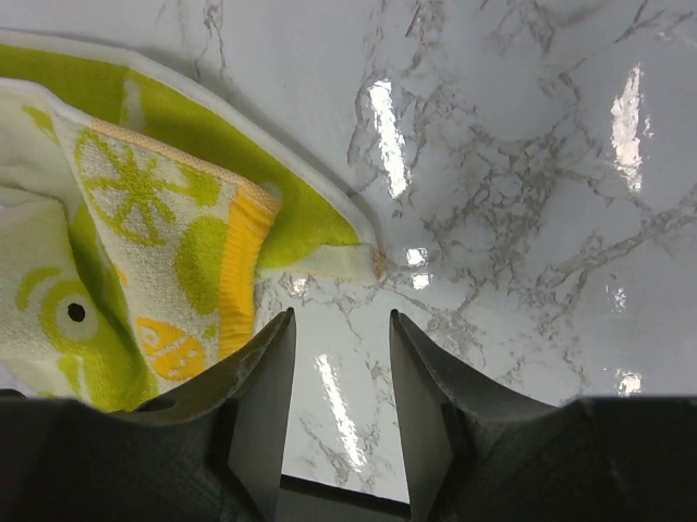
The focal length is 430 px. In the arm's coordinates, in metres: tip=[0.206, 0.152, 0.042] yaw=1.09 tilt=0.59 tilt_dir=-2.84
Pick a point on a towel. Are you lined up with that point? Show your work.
Towel: pixel (132, 238)
Where the gripper would land: (375, 280)
Error right in the picture ~ -0.097 m
Error up in the picture ~ 0.015 m
Picture right, in the arm's axes = (cos(yaw), sin(yaw)) = (cos(1.09), sin(1.09)) = (0.462, 0.887)
Picture up, in the arm's axes = (-sin(yaw), cos(yaw)) = (-0.887, 0.462)
Move = error right * picture right + error up * picture up = -0.097 * (0.462, 0.887) + 0.015 * (-0.887, 0.462) = (-0.058, -0.079) m
New position = tip + move = (0.206, 0.152) + (-0.058, -0.079) = (0.148, 0.073) m
Length of the move = sqrt((-0.058)**2 + (-0.079)**2) = 0.098 m
Lined up (within 0.02 m)? 0.098 >= 0.02, so no
